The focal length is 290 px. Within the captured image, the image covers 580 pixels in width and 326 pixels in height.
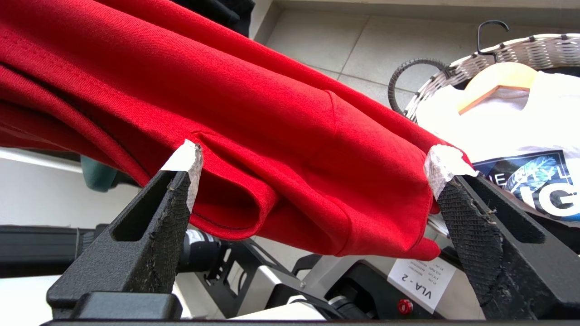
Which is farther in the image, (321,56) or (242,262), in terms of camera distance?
(321,56)

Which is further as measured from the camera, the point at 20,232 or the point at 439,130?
the point at 439,130

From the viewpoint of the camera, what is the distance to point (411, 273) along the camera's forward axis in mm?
589

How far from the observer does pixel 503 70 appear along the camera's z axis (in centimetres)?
48.7

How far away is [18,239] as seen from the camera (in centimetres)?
39.0

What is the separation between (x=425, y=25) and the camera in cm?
98.8

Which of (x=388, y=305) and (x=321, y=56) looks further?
(x=321, y=56)

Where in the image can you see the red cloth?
(272, 112)

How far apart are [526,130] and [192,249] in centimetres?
61.7

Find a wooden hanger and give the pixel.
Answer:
(498,77)

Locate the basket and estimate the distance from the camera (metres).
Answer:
[453, 68], 0.557 metres

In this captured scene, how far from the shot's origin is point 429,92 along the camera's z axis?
23.11 inches

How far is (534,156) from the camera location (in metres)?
0.425

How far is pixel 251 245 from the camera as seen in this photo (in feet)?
1.947

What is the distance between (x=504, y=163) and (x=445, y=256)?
0.695 ft

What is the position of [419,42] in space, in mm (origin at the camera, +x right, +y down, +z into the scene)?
(433, -406, 989)

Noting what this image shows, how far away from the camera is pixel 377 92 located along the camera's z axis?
1.059m

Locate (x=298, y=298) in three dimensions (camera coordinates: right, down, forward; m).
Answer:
(0.011, 0.226, 0.487)

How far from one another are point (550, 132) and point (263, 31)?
1.416 m

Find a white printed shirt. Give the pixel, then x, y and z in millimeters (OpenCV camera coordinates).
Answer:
(498, 136), at (332, -42, 467)

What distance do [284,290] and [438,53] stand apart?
861 millimetres
